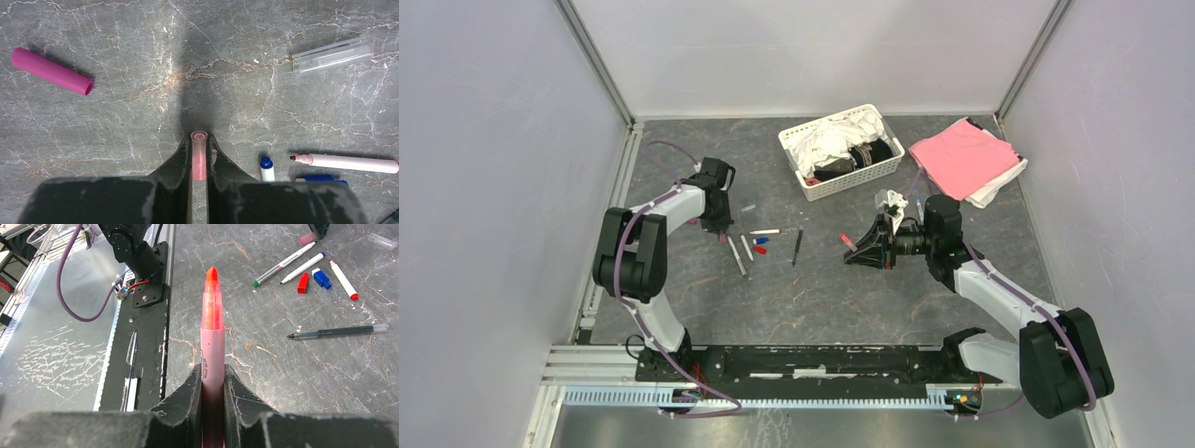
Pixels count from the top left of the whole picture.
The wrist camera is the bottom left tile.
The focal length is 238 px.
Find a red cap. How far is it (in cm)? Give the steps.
Pixel: (303, 283)
Endpoints: (300, 294), (305, 272)
Size in the image = sqrt((305 - 300)^2 + (294 - 272)^2) = 23 px
Physical size: about 3.5 cm
Depth = focal length * physical size / size in the image = 238 * 3.5 / 23 = 36.2 cm
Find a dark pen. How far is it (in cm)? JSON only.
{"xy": [338, 331], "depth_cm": 30.6}
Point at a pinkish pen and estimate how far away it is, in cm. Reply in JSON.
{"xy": [211, 314], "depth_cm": 10.2}
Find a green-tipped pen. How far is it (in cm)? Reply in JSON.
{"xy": [284, 264], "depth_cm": 39.8}
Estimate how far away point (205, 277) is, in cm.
47.8
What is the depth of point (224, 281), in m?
0.437
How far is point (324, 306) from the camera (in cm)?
33.7
